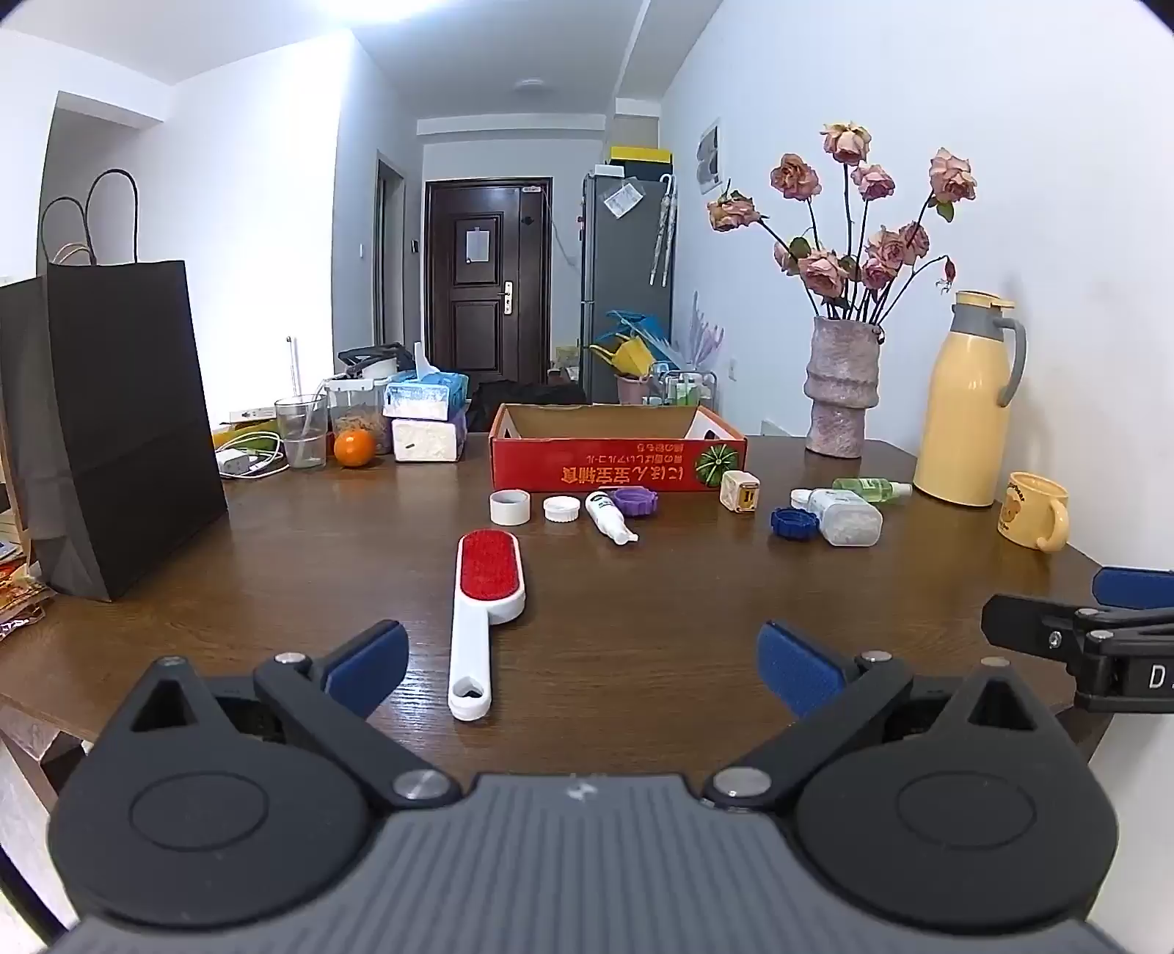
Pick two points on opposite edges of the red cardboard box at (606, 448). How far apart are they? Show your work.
Physical size ≈ 32.3 cm
Endpoints: (490, 448), (745, 450)
Size in the image = √((745 - 490)² + (450 - 448)²) = 255 px
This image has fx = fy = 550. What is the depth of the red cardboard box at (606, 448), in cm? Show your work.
Depth = focal length × physical size / size in the image = 550 × 32.3 / 255 = 69.7 cm
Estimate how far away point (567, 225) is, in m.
4.588
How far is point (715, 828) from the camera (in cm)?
5.0
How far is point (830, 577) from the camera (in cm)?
48.7
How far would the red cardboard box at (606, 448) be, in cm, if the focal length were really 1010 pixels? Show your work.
Depth = focal length × physical size / size in the image = 1010 × 32.3 / 255 = 127.9 cm
